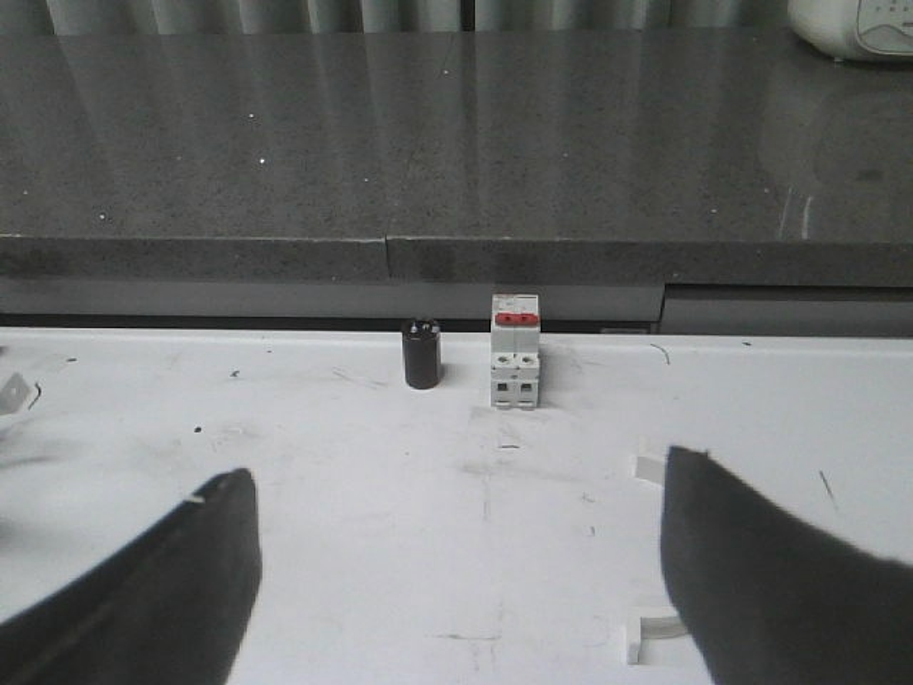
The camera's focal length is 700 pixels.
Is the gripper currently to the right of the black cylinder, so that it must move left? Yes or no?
Yes
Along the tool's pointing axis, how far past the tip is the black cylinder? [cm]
Counting only the direction the gripper points, the black cylinder is ahead of the jaw tips by 39.5 cm.
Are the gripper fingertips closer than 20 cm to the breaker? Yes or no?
No
